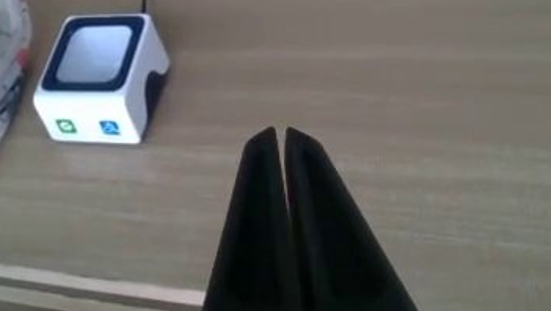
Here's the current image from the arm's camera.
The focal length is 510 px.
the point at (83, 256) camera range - 40.3 cm.
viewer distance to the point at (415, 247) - 38.2 cm.
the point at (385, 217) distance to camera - 40.1 cm.
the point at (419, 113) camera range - 46.4 cm.
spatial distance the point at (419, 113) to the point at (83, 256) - 31.1 cm.
